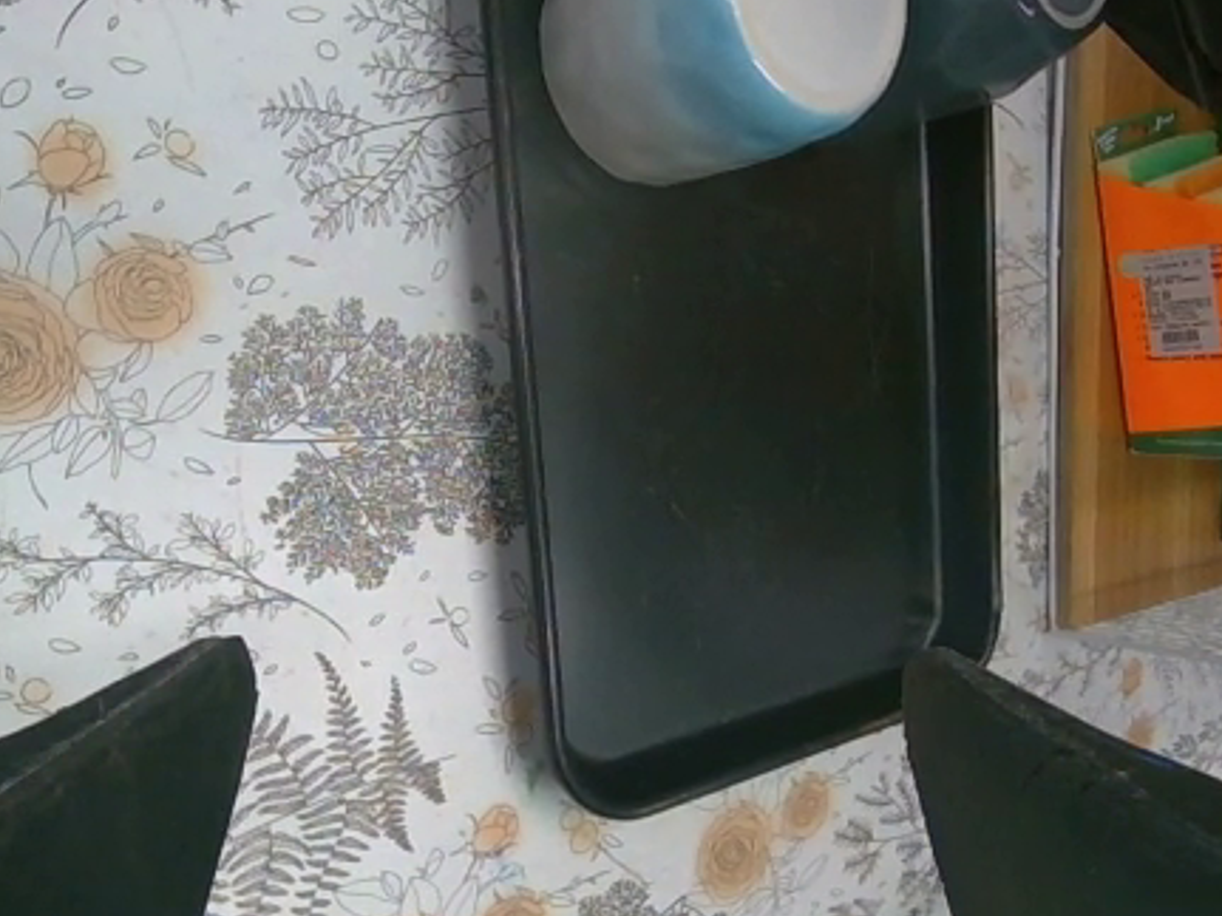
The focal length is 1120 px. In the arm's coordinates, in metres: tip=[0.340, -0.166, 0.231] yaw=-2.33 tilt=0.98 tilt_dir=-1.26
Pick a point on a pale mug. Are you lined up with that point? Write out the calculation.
Pale mug: at (724, 24)
Going straight down, the gripper lands at: (161, 555)
Gap right in the image: about 0.128 m
Gap up in the image: about 0.149 m
Image right, in the arm's axes = (cos(yaw), sin(yaw)) = (cos(-2.33), sin(-2.33)) = (-0.688, -0.725)
Image up, in the arm's axes = (-sin(yaw), cos(yaw)) = (0.725, -0.688)
Move = gap right * image right + gap up * image up = 0.128 * (-0.688, -0.725) + 0.149 * (0.725, -0.688) = (0.020, -0.195) m
Target = tip + move = (0.340, -0.166) + (0.020, -0.195) = (0.360, -0.361) m
Length of the move = sqrt(0.020^2 + (-0.195)^2) = 0.196 m
Lined up (within 0.02 m)? 0.196 >= 0.02, so no
